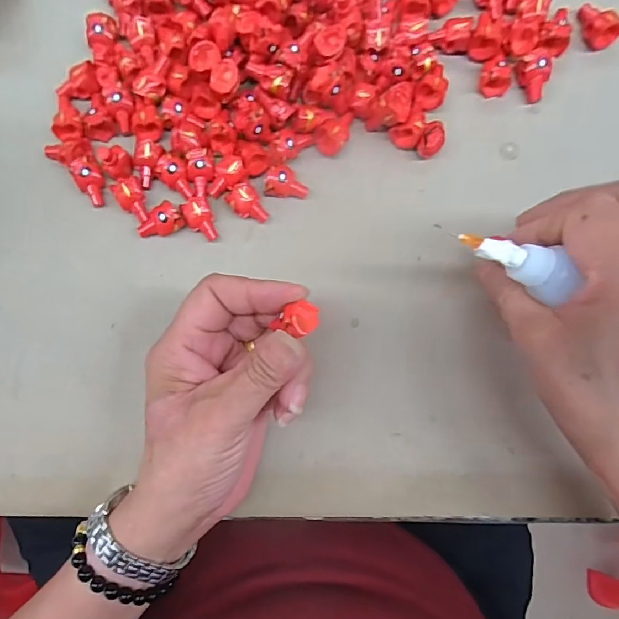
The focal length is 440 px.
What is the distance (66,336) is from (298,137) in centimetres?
17.8

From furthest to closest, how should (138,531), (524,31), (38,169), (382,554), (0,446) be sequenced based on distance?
1. (382,554)
2. (524,31)
3. (38,169)
4. (0,446)
5. (138,531)

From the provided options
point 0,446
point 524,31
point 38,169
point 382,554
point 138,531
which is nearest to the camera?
point 138,531

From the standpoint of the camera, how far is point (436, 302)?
27.5cm

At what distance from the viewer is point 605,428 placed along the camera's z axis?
0.657 feet

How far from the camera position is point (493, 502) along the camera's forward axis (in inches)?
10.63

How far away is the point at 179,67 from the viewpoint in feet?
0.870

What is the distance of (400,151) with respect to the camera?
289 mm

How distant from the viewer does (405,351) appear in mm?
271

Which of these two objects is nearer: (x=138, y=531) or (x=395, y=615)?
(x=138, y=531)

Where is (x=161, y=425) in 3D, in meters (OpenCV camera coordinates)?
(-0.068, 0.054, 0.189)

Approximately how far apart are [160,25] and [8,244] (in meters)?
0.154

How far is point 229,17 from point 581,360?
24.8cm

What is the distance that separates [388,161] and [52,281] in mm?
211

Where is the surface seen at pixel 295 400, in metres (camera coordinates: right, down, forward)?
(-0.008, 0.045, 0.210)

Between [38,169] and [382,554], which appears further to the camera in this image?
[382,554]

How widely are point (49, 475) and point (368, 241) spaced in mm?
236

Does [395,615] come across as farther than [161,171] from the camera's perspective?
Yes

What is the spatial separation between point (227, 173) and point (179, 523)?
0.189 meters

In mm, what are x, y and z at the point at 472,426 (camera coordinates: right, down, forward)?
(92, 71, 266)

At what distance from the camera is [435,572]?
327mm

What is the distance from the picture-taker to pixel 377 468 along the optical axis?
260 mm

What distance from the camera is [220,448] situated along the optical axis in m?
0.186
